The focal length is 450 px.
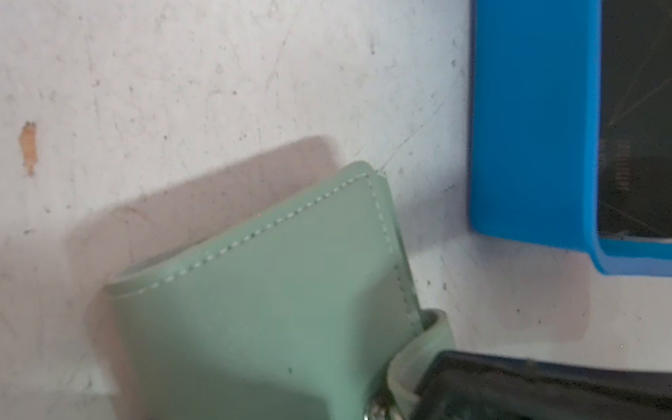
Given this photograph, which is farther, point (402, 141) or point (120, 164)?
point (402, 141)

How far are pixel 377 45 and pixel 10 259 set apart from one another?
11.2cm

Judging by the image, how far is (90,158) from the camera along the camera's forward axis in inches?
3.34

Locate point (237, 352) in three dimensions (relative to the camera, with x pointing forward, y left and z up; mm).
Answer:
(86, 19, -26)

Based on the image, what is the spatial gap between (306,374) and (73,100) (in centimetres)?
7.2

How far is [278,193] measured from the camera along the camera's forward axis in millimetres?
115

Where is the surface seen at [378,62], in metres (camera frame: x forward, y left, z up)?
(0.140, -0.011, 0.041)

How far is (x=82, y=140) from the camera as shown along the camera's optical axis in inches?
3.30

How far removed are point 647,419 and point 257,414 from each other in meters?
0.066

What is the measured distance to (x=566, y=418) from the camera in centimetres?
8.9

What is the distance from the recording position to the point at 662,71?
0.530ft

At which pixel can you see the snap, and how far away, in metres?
(376,417), 0.108 metres

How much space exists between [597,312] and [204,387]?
0.639 ft

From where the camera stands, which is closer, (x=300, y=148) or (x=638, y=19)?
(x=300, y=148)

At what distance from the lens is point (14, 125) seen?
0.076 metres

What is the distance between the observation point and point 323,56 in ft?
0.412

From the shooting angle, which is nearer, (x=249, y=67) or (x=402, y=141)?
(x=249, y=67)

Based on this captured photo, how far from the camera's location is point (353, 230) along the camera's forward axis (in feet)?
0.361
